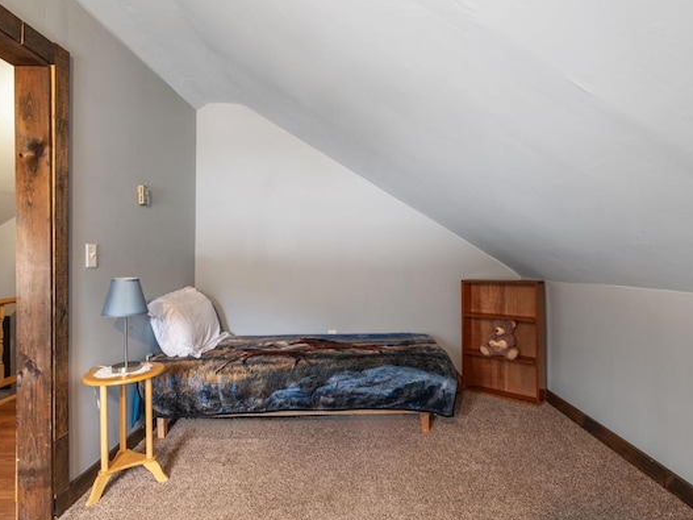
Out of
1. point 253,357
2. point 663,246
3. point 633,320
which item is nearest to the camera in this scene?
point 663,246

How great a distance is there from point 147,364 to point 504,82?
7.16 ft

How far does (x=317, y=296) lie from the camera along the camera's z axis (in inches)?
129

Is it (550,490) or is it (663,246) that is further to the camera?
(550,490)

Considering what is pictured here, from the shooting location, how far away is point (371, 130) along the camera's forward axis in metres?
2.07

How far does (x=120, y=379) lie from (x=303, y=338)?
4.75 feet

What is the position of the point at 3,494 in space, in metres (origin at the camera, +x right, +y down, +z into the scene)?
(-1.67, 1.14, 1.79)

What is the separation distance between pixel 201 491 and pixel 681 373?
2.43 meters

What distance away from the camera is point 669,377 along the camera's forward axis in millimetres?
1671

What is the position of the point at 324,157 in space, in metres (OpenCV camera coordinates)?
(-0.20, -0.97, 3.26)

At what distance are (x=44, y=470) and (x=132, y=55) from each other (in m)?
2.32

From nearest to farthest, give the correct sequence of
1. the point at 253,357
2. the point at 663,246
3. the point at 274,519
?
the point at 663,246, the point at 274,519, the point at 253,357

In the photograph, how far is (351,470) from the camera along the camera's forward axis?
6.28 ft

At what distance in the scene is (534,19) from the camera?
2.60 ft

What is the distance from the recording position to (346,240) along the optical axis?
3.26 meters

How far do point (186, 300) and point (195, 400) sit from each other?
30.6 inches

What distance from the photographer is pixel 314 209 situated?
3.27 metres

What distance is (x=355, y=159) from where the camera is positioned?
283cm

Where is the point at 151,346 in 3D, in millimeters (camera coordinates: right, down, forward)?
(-1378, 617, 2544)

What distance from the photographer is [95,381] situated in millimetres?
1698

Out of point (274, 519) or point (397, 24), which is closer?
point (397, 24)

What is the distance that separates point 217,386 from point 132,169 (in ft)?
4.85

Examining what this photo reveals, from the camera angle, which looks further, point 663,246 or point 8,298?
point 8,298
